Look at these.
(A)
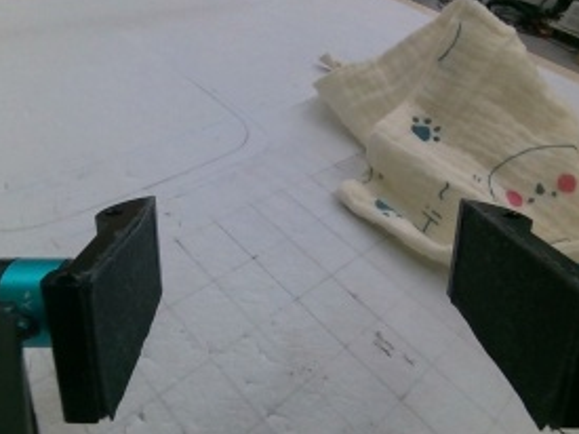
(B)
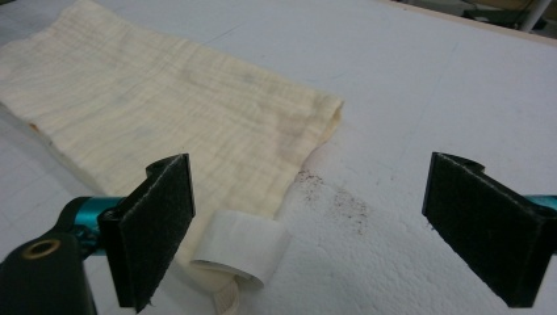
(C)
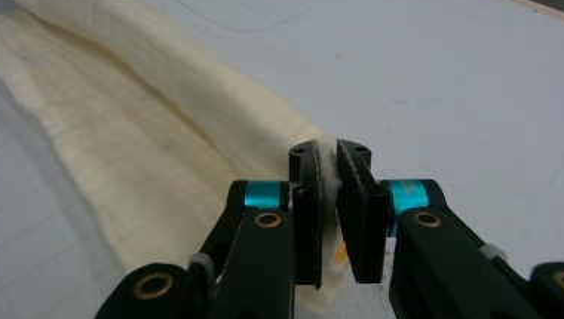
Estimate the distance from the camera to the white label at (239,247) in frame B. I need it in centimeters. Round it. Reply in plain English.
The white label at (239,247) in frame B is at a depth of 13 centimeters.

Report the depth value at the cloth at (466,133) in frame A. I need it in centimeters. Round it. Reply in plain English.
The distance between the lens and the cloth at (466,133) in frame A is 22 centimeters.

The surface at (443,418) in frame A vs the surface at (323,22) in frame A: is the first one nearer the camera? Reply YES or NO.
YES

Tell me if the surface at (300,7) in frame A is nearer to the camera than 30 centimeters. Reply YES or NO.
NO

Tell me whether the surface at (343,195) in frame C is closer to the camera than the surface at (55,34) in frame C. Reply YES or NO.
YES

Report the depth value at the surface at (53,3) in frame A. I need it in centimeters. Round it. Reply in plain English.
The distance from the camera to the surface at (53,3) in frame A is 31 centimeters.

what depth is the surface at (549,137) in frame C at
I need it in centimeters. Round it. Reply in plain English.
The distance from the camera to the surface at (549,137) in frame C is 18 centimeters.

